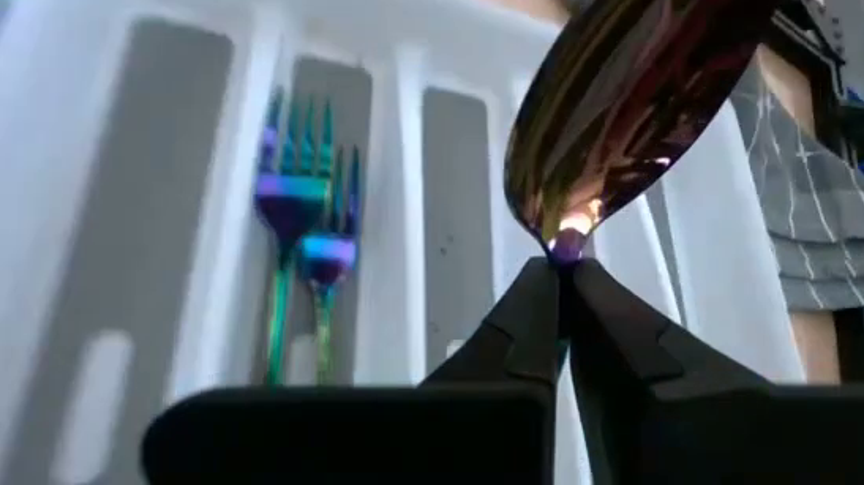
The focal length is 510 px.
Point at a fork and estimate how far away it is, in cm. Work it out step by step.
Position in the image: (326, 247)
Edge pixels: (302, 261), (352, 266)
Size in the image = sqrt((352 - 302)^2 + (266 - 261)^2) = 50 px
True size: about 1.7 cm
Distance = focal length * true size / size in the image = 510 * 1.7 / 50 = 17.3 cm
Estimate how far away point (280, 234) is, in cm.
17.9
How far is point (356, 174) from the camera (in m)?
0.21
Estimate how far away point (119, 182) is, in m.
0.17
